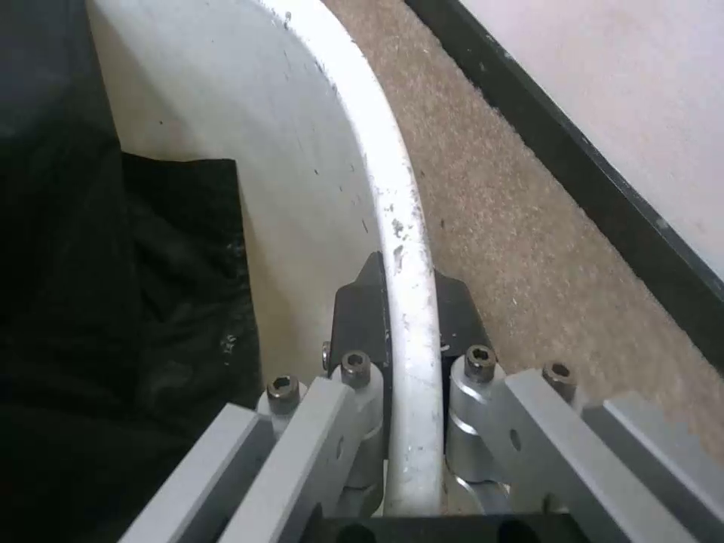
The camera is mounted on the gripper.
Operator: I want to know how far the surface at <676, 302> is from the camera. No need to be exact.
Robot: Roughly 14 in.
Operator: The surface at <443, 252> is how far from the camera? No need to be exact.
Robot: Roughly 16 in.
